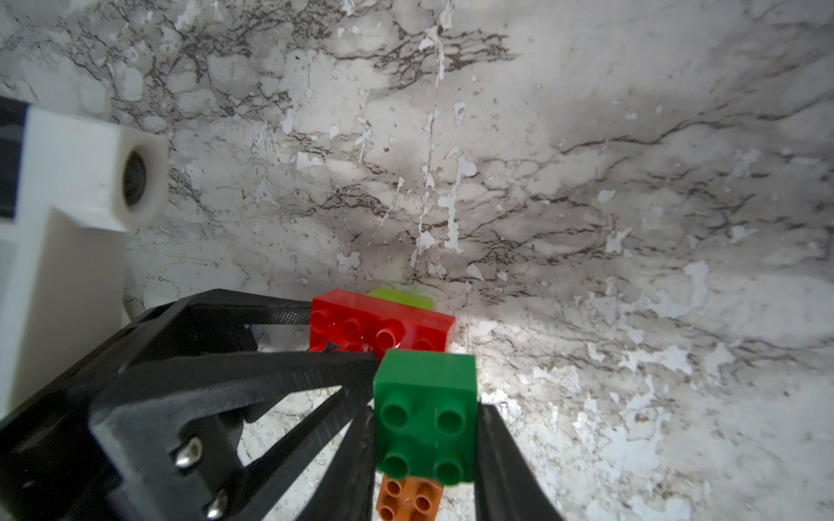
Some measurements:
to bring the longer red lego brick @ (x=363, y=322) to the green brick @ (x=424, y=384), closer to camera or farther from camera?
closer

Is the green brick @ (x=424, y=384) too wide for the robot's fingers, which open to 40 millimeters?
No

For the orange brick @ (x=415, y=494) to reach the location of the green brick @ (x=424, y=384), what distances along the camera's left/right, up/down and forward/back are needed? Measure in millimetres. Positive means right and up and forward.
(3, 65, -47)

On screen, must the longer red lego brick @ (x=363, y=322) move down or up to reach the orange brick @ (x=415, y=494)?
down

